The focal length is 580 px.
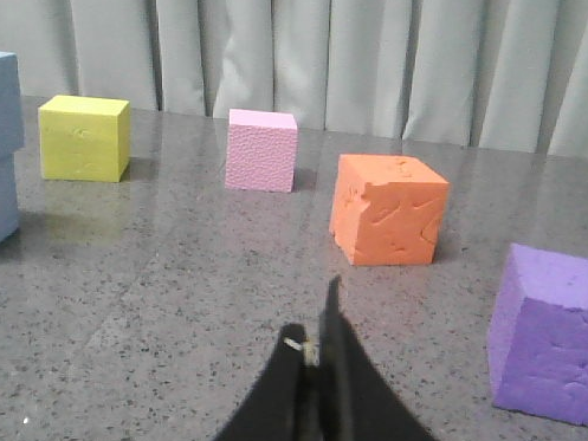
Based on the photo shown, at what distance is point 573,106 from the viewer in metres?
0.72

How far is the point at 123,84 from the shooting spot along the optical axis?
2.503 ft

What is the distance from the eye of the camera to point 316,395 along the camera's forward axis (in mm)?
97

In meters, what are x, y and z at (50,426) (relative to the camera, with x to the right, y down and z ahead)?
(-0.097, 0.082, 0.237)

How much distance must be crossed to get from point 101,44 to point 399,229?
1.722 feet

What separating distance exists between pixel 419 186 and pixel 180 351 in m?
0.19

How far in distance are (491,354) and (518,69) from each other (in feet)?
1.69

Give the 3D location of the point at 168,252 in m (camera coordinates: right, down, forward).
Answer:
(-0.083, 0.021, 0.389)

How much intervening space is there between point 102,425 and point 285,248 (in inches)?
7.67

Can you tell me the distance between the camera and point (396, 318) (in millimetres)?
335

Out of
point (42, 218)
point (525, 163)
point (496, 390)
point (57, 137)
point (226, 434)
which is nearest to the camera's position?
point (226, 434)

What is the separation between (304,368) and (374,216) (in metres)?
0.29

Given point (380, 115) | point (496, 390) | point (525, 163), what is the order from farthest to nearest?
point (380, 115) > point (525, 163) > point (496, 390)

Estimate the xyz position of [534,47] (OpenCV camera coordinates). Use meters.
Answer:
(0.290, -0.209, 0.698)

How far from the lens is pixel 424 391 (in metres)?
0.28

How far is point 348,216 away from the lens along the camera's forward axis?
402 mm

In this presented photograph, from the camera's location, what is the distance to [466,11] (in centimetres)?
69.2

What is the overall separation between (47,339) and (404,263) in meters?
0.23

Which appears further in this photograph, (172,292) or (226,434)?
(172,292)

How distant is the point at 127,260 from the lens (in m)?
0.37

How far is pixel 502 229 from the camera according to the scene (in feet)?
1.59

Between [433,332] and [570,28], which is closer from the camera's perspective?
[433,332]

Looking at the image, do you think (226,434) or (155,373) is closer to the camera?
(226,434)
